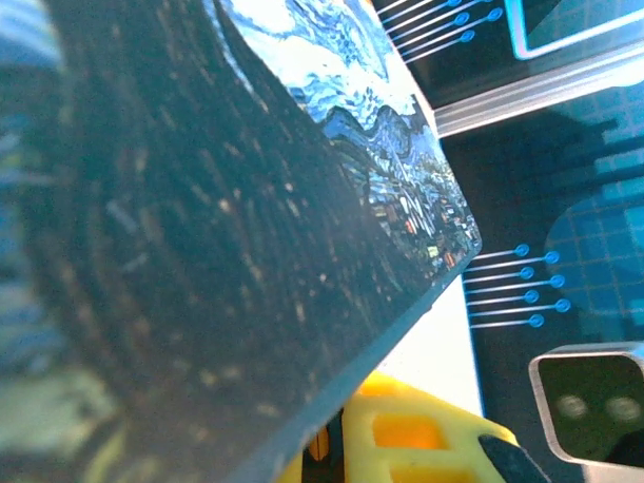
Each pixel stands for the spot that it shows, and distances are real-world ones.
The spot at 571,6 and the spot at 611,351 are 56 centimeters apart.
A straight line from the spot at 487,102 to the spot at 494,214 would be 19 centimeters long.
The depth of the spot at 611,351 is 15 centimeters.
